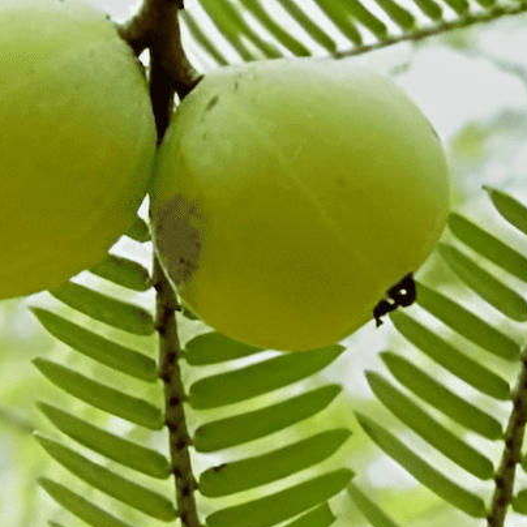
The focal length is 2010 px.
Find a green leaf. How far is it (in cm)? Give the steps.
Location: (257, 376)
Edge pixels: (191, 397), (341, 352)
Size in the image = √((341 − 191)² + (397 − 352)²) = 157 px
Real size ≈ 1.7 cm
Distance = focal length × real size / size in the image = 2010 × 1.7 / 157 = 21.8 cm
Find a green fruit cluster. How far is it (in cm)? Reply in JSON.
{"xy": [84, 155], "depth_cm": 17.8}
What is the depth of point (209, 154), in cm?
18.0
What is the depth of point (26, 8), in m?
0.182
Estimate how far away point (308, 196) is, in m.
0.178
